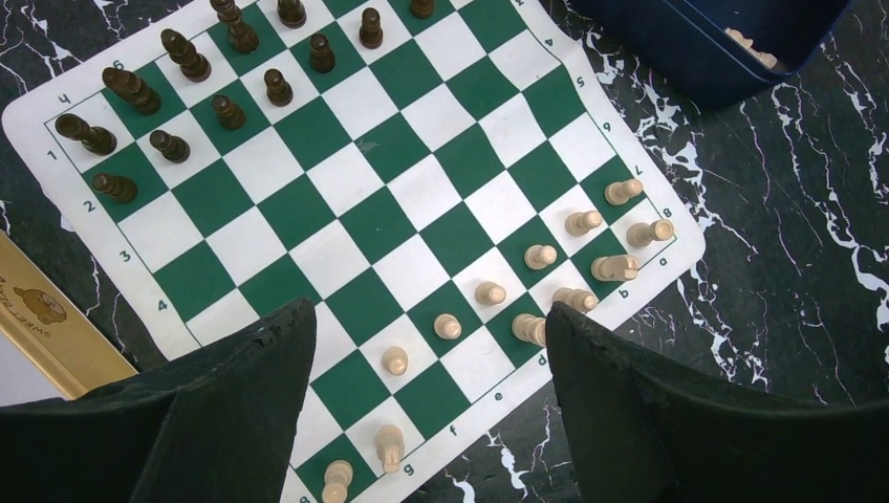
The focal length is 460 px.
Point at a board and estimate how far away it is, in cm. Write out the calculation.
Location: (371, 201)
Edges: (154, 340), (567, 37)
Size in the image = √((567 − 154)² + (340 − 37)²) = 512 px
Real size ≈ 33.5 cm
Depth = focal length × real size ÷ size in the image = 460 × 33.5 ÷ 512 = 30.1 cm
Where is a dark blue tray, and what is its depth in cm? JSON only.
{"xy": [671, 30], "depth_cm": 28.4}
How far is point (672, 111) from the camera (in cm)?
32.7
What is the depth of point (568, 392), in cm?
12.2
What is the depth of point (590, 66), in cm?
31.5
